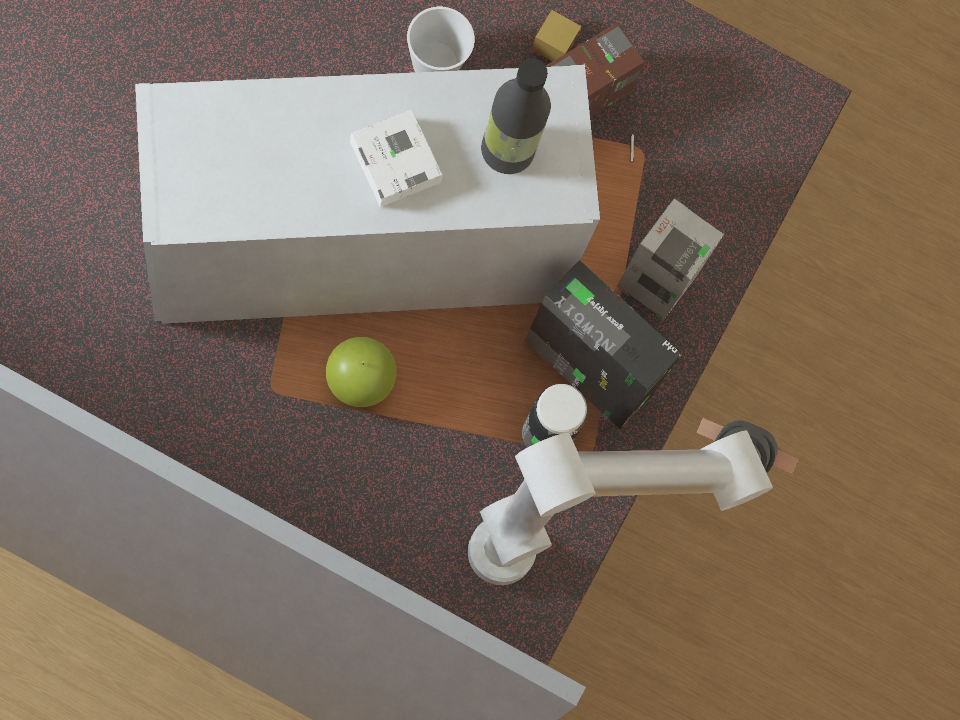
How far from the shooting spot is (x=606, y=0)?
298.4cm

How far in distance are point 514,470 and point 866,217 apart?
117.8 centimetres

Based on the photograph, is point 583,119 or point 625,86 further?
point 625,86

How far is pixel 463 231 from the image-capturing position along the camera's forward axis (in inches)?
100.67

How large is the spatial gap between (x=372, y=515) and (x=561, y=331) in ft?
1.05

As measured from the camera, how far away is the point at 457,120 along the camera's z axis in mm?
2579

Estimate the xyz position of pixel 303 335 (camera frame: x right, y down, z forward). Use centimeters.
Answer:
(-21.4, -3.0, 283.8)

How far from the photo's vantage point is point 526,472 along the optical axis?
2344mm

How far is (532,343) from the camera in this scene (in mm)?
2846

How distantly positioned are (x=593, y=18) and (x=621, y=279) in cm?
35.7

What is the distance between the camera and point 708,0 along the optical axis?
3.85m

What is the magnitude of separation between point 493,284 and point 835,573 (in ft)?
3.58

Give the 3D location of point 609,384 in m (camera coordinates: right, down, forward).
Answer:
(0.152, 0.029, 2.740)

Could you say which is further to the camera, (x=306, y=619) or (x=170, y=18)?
(x=170, y=18)

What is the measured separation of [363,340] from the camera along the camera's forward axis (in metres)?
2.78

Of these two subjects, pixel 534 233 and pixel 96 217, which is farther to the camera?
pixel 96 217

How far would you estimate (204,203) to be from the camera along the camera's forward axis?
8.294 feet
